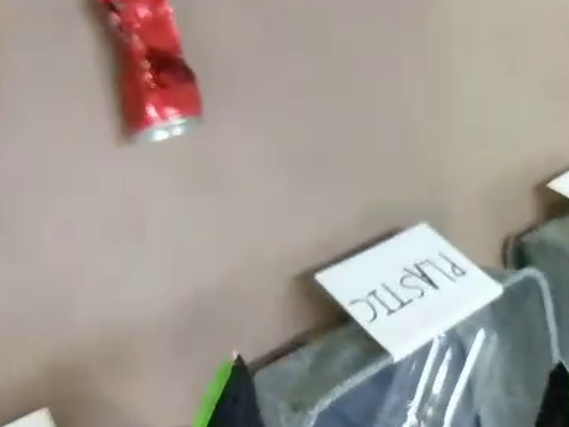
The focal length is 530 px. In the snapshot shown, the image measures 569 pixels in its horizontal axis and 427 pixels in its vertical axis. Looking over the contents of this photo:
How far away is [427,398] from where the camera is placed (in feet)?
1.591

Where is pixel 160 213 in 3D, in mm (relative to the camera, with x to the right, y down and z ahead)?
(-92, -1, 386)

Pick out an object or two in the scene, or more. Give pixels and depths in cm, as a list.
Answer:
- red can (148, 52): 34.8 cm

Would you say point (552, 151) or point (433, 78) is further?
point (552, 151)

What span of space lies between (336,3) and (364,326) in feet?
0.992

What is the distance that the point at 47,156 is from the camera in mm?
350

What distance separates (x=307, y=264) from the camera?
44.2 centimetres

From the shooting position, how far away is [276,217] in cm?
43.2

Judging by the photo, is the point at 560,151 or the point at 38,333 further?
the point at 560,151

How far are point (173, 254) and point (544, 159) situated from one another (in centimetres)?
48.5

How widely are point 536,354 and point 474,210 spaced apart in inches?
6.57

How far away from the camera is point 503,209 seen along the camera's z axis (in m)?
0.571

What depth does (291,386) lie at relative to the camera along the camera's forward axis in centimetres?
35.6

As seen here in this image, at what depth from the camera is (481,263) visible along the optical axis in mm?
546

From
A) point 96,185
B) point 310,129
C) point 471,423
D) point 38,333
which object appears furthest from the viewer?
point 471,423

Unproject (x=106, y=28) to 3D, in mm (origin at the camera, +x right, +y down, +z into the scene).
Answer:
(-138, -140, 376)

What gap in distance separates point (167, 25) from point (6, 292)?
213mm

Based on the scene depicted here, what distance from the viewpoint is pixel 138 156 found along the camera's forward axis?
0.381 m
